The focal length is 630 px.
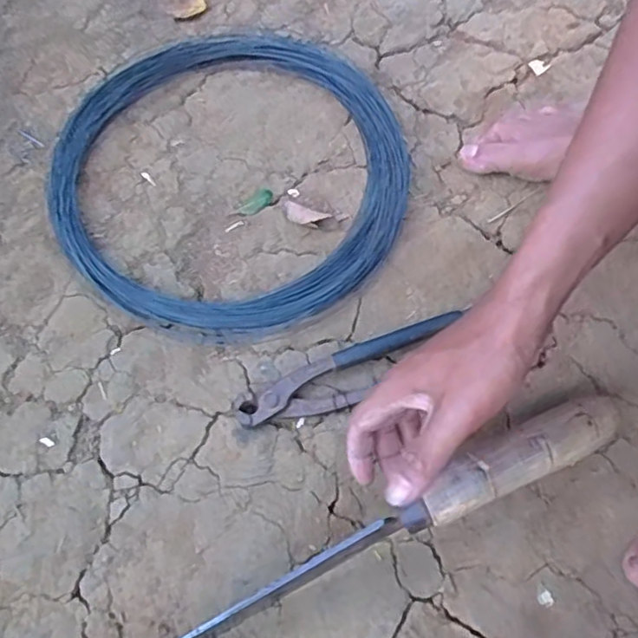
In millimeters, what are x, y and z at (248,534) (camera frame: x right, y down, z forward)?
(-52, 157, 457)

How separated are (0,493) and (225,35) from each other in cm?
48.2

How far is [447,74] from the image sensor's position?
62.4 cm

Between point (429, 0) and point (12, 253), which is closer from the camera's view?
point (12, 253)

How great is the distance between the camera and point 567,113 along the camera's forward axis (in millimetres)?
561

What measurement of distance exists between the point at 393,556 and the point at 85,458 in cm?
24.5

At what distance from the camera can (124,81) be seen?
2.017ft

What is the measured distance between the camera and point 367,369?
500mm

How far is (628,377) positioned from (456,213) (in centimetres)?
19.6

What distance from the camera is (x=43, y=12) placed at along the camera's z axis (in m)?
0.68

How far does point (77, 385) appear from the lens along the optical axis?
51.1 centimetres

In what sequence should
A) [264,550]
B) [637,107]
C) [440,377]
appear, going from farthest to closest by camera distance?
[264,550]
[440,377]
[637,107]

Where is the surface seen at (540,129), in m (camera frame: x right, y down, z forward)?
(0.193, -0.165, 0.546)

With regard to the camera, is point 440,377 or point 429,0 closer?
point 440,377

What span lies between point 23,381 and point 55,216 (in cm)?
14.7

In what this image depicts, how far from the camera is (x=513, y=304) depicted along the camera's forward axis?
334mm

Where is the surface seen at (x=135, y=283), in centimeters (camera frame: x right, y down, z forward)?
(-15.6, -3.0, 53.2)

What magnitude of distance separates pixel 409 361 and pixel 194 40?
0.46 metres

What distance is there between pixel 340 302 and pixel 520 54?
1.079ft

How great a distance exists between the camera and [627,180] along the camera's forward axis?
31.0 cm

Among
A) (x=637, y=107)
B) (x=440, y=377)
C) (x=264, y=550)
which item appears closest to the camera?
(x=637, y=107)

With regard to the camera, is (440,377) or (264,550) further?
(264,550)

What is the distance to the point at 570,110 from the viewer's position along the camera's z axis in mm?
565
